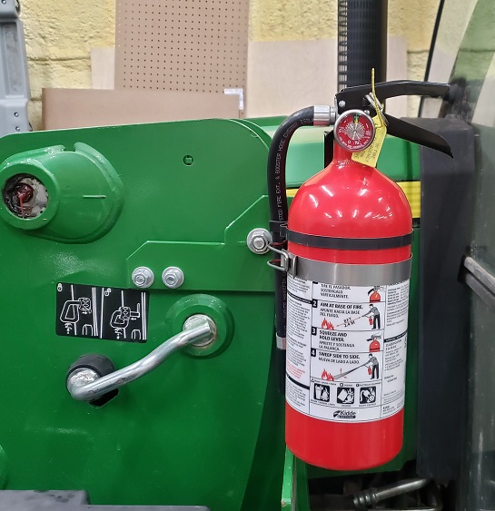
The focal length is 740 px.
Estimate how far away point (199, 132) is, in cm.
81.6
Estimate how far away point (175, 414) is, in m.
0.859
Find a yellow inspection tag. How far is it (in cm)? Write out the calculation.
Location: (373, 146)
Edge pixels: (363, 164), (382, 122)
Apparent size = √((382 - 363)² + (164 - 122)²) = 46 px
Physical size ≈ 4.5 cm
Depth = focal length · physical size / apparent size = 740 · 4.5 / 46 = 72.4 cm
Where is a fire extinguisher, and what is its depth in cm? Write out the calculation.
Location: (339, 282)
Edge pixels: (336, 467), (352, 89)
Apparent size = √((352 - 336)² + (467 - 89)²) = 378 px
Physical size ≈ 37.6 cm
Depth = focal length · physical size / apparent size = 740 · 37.6 / 378 = 73.6 cm
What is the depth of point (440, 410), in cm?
83.1
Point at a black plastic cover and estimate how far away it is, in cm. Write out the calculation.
Location: (443, 299)
Edge pixels: (440, 478), (449, 119)
Apparent size = √((449 - 440)² + (478 - 119)²) = 359 px
Physical size ≈ 40.0 cm
Depth = focal length · physical size / apparent size = 740 · 40.0 / 359 = 82.5 cm
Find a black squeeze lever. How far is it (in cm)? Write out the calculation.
Location: (393, 122)
Edge pixels: (342, 89), (450, 146)
Apparent size = √((450 - 342)² + (146 - 89)²) = 122 px
Physical size ≈ 12.4 cm
Depth = focal length · physical size / apparent size = 740 · 12.4 / 122 = 75.2 cm
